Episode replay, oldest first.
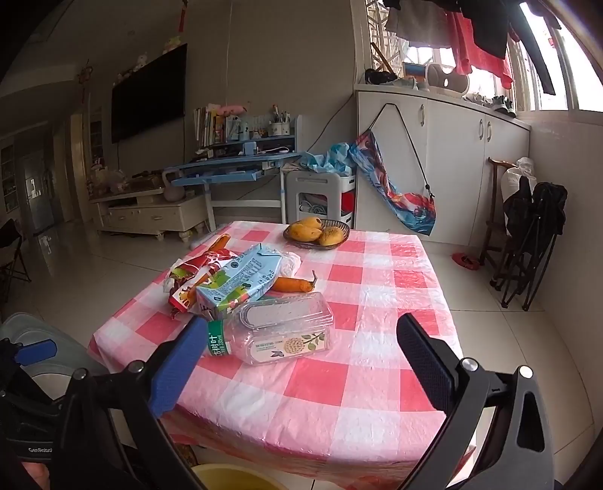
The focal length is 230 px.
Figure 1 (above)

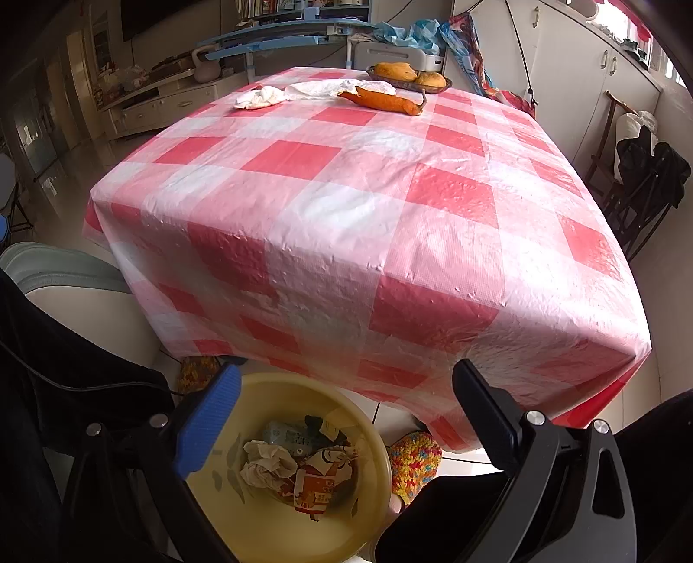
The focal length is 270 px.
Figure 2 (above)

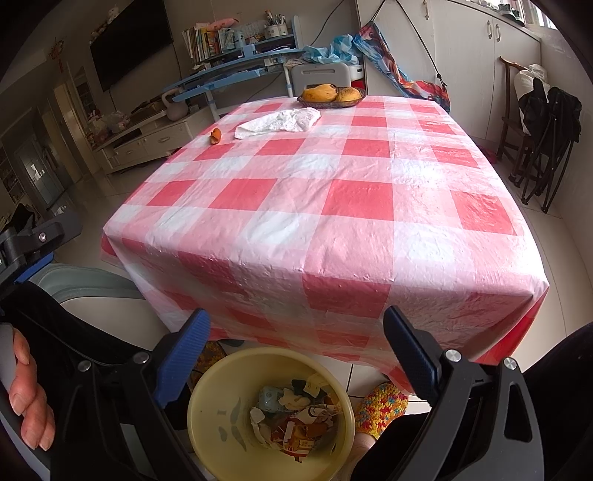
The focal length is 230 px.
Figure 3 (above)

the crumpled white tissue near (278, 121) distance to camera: 32.5 cm.
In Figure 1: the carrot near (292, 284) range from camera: 33.7 cm.
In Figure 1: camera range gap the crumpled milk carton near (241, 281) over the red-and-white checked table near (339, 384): 7.8 cm.
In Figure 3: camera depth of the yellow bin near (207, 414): 24.4 cm.
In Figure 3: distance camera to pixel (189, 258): 17.3 cm.
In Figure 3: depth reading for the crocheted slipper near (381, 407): 32.9 cm.
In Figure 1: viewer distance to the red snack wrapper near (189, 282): 25.9 cm.
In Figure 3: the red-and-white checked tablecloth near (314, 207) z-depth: 17.8 cm.
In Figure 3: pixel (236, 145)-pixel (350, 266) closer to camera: Pixel (350, 266).
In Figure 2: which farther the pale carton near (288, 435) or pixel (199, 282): The pale carton near (288, 435).
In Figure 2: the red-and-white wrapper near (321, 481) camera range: 30.9 cm.
